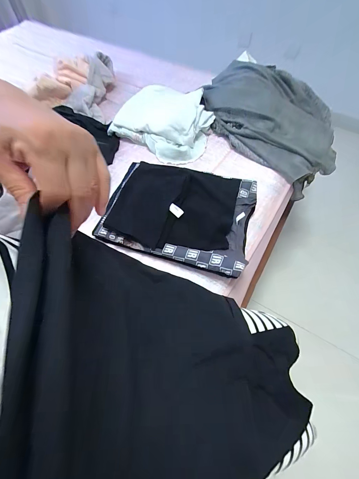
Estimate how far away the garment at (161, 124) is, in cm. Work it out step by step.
Edges: (110, 123), (212, 123)
Actual span ≈ 34.4 cm
Span in the image = 212 − 110 = 102 px
Focal length ≈ 220 px
Distance from the camera = focal length × actual span ÷ span in the image = 220 × 34.4 ÷ 102 = 74.2 cm
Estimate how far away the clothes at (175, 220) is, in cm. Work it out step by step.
Edges: (92, 231), (247, 260)
Actual span ≈ 40.9 cm
Span in the image = √((247 − 92)² + (260 − 231)²) = 158 px
Distance from the camera = focal length × actual span ÷ span in the image = 220 × 40.9 ÷ 158 = 56.9 cm
